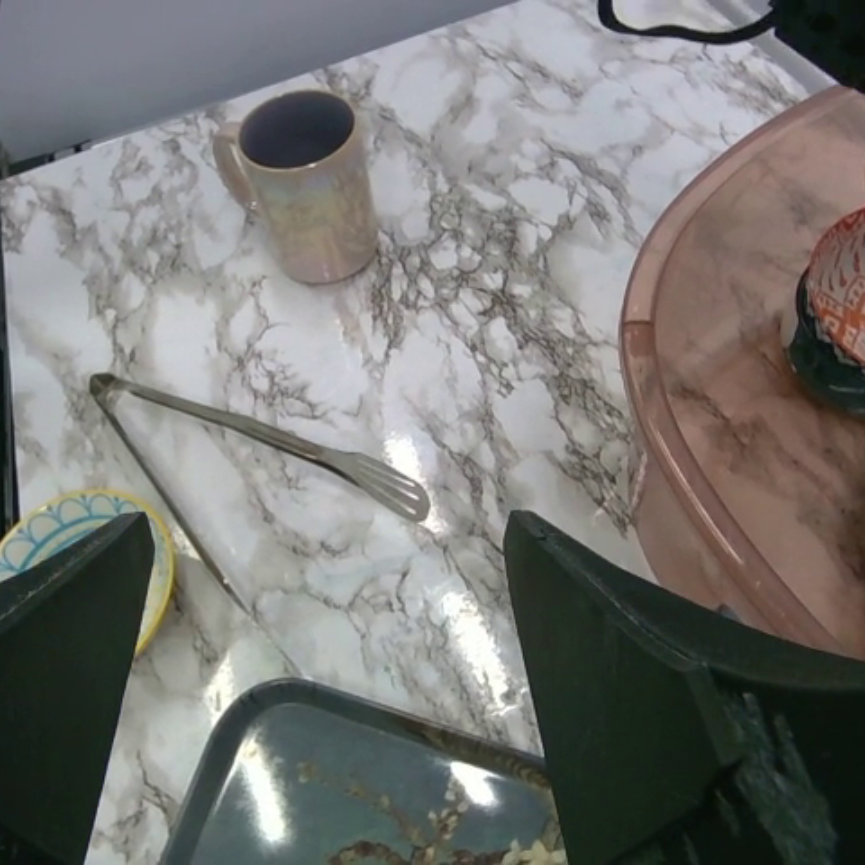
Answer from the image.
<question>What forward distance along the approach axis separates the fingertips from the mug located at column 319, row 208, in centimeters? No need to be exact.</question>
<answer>36</answer>
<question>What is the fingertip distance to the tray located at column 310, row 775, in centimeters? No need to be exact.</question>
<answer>29</answer>
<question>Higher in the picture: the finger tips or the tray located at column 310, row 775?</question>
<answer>The finger tips.</answer>
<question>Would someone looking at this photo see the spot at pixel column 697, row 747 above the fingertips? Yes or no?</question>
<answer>No.</answer>
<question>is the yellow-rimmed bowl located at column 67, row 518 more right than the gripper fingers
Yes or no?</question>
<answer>No.</answer>
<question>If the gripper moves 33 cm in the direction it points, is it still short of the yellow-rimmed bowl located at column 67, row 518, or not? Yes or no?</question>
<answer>No.</answer>
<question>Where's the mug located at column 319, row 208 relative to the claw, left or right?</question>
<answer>left</answer>
